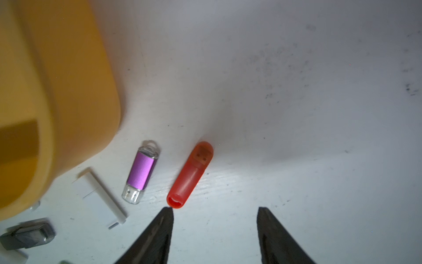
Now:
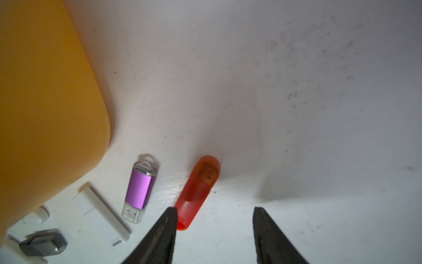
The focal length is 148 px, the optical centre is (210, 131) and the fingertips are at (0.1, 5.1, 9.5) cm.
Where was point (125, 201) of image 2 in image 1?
[126, 183]
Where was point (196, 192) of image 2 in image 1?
[192, 173]
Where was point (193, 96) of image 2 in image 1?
[194, 92]
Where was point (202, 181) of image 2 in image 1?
[198, 162]
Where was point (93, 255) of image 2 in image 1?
[84, 244]
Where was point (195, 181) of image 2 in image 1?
[192, 162]
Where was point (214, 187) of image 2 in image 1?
[207, 168]
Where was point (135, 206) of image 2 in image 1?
[136, 187]
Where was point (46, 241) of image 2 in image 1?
[34, 231]
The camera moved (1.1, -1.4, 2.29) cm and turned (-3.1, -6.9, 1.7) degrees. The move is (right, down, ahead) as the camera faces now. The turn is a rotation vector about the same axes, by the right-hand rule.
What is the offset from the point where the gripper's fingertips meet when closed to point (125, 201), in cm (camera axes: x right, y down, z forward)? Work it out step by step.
Match in image 1: (126, 183)
Lens distortion: small
Corrected for the turn = (126, 183) rotated by (3.1, 6.9, -1.7) degrees = (151, 174)
Disparity in y = 174 - 201 = -27 px
Pixels from centre = 174 - 131 = 43 px
Depth = (focal length * move down - pixels from centre * move ahead) / disparity = (148 * (-1.4) - 43 * 2.29) / (-27) = (-207.2 - 98.47) / (-27) = -305.67 / (-27) = 11.3 cm
Right of the camera ≈ -6.5 cm
Down from the camera ≈ 5.0 cm
From the fingertips = (right, down, depth) - fingertips = (-6.5, 5.0, 11.3) - (0.1, 5.1, 9.5) = (-6.6, -0.1, 1.8) cm
Between the fingers? no
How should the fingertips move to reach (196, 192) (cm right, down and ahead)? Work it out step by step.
Match in image 1: (192, 173)
Lens distortion: small
Corrected for the turn = (192, 173) rotated by (3.1, 6.9, -1.7) degrees = (211, 164)
Disparity in y = 164 - 192 = -28 px
Pixels from centre = 164 - 131 = 33 px
Depth = (focal length * move down - pixels from centre * move ahead) / disparity = (148 * (-1.4) - 33 * 2.29) / (-28) = (-207.2 - 75.57) / (-28) = -282.77 / (-28) = 10.1 cm
Right of the camera ≈ -1.0 cm
Down from the camera ≈ 3.9 cm
From the fingertips = (right, down, depth) - fingertips = (-1.0, 3.9, 10.1) - (0.1, 5.1, 9.5) = (-1.1, -1.2, 0.6) cm
Between the fingers? maybe
